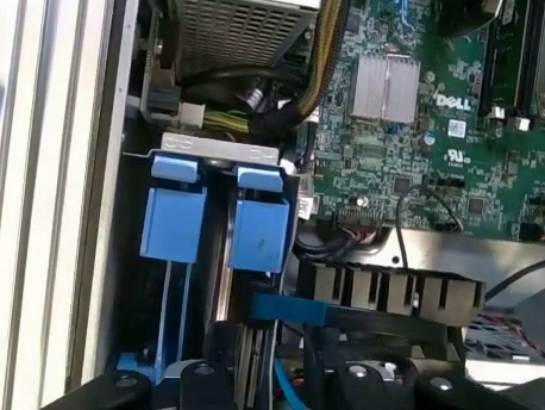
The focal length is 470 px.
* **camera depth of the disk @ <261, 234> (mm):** 181
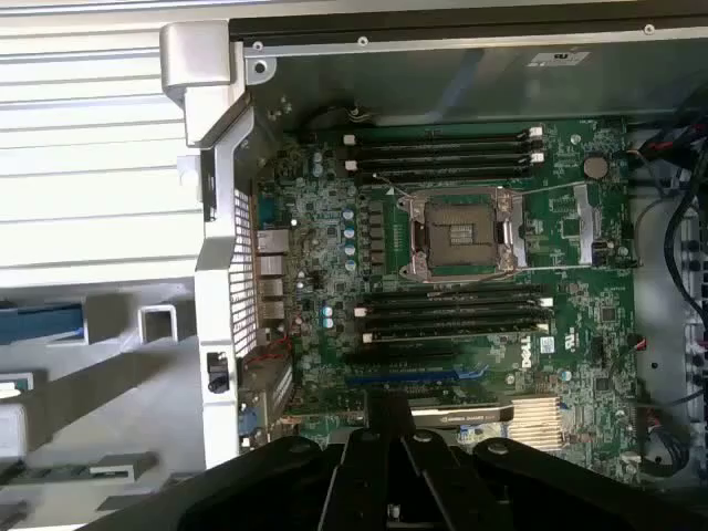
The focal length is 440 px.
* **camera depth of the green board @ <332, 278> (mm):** 359
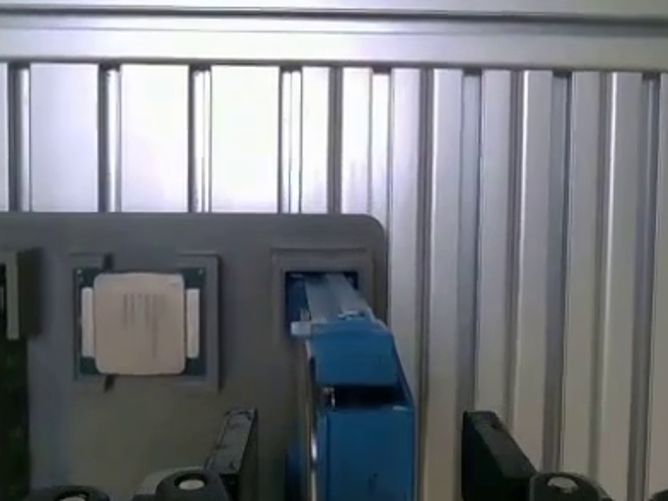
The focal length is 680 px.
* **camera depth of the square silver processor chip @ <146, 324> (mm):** 274
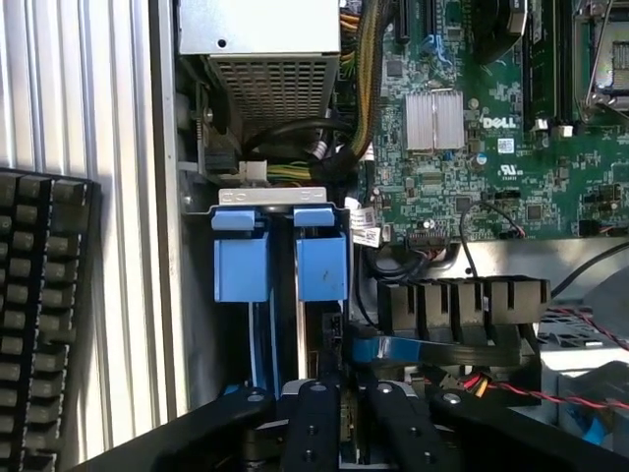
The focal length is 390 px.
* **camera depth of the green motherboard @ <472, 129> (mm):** 302
